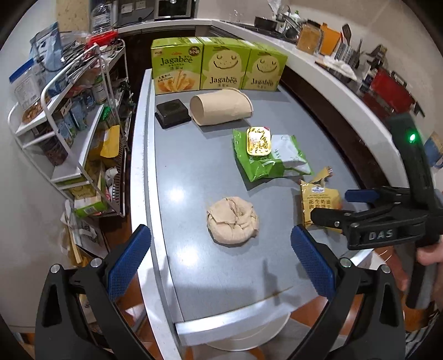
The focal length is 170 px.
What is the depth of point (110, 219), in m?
0.806
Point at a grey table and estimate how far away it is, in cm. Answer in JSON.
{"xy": [193, 172], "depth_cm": 22.3}
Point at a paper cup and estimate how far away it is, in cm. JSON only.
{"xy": [221, 106], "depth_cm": 24.5}
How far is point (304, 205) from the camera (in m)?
0.185
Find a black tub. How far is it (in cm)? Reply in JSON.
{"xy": [173, 113], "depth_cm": 25.4}
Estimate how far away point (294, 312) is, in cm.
14.0
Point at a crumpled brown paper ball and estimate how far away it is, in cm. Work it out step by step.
Pixel: (233, 220)
Opposite edges: (220, 199), (243, 243)
Size in pixels = √((243 - 220)² + (243 - 199)²) = 50 px
True size ≈ 5.2 cm
Depth = focal length × true size / size in pixels = 170 × 5.2 / 50 = 17.7 cm
